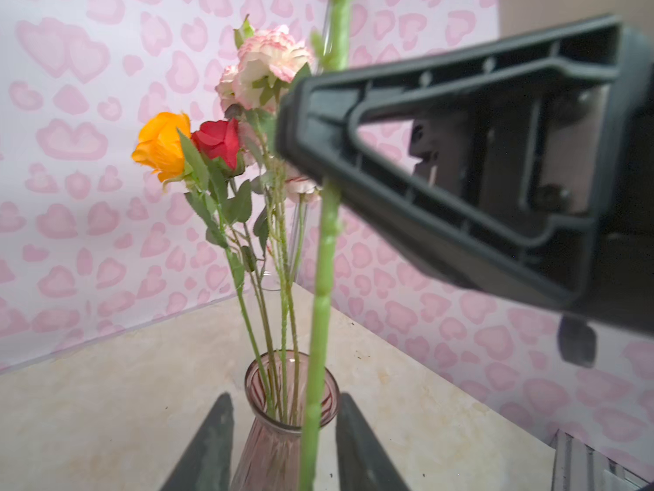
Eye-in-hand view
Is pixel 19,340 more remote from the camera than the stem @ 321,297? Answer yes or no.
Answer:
Yes.
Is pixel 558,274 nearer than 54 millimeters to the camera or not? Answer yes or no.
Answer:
No.
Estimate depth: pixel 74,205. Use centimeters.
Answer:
About 46.8 centimeters.
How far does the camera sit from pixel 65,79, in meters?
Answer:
About 0.411 meters.
